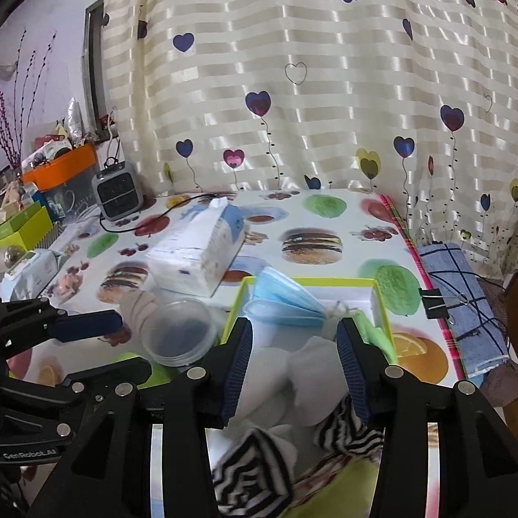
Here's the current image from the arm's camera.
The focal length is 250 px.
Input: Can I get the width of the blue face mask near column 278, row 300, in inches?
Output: 2 inches or so.
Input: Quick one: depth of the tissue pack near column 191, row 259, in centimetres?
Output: That's 26 centimetres.
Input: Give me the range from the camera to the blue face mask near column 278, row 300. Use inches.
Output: About 10 inches from the camera.
